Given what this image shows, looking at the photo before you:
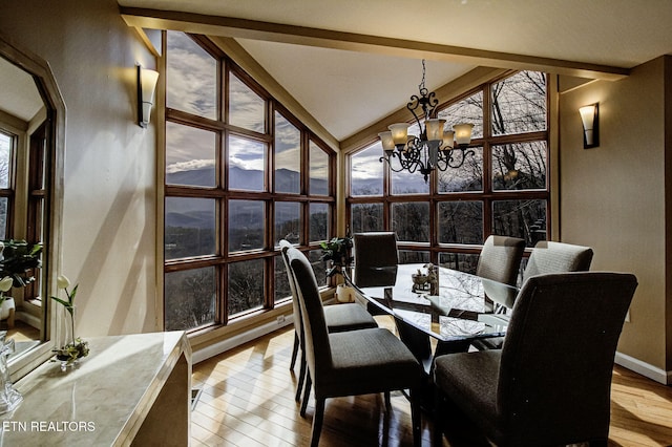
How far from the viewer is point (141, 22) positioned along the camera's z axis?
206 cm

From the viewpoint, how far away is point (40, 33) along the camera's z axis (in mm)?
1298

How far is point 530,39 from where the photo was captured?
233 cm

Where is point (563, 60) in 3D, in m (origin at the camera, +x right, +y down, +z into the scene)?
(1.83, -1.31, 2.68)

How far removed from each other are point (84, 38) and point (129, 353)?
1.50 meters

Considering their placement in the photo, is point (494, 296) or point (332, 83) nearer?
point (494, 296)

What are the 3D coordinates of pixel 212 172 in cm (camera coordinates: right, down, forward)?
(-120, -50, 323)

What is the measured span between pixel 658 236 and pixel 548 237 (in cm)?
100

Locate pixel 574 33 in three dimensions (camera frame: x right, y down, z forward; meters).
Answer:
(1.62, -1.29, 2.26)

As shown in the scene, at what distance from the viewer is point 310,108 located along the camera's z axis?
438 cm

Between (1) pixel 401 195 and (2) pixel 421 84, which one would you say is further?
(1) pixel 401 195

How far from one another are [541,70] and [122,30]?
10.1 ft

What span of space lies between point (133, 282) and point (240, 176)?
1.62 meters

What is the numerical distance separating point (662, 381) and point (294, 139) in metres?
4.29

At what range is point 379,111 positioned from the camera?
4574 millimetres

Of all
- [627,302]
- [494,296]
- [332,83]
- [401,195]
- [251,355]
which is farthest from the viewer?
[401,195]

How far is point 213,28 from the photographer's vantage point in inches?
83.5

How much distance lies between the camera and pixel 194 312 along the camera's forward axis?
3.04 metres

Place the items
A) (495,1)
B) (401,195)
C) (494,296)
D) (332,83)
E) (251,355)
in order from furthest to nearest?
(401,195), (332,83), (251,355), (494,296), (495,1)

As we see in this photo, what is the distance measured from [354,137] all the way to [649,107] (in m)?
3.32

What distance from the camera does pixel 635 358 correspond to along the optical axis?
111 inches

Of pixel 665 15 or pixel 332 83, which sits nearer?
pixel 665 15

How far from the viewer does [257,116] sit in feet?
12.3
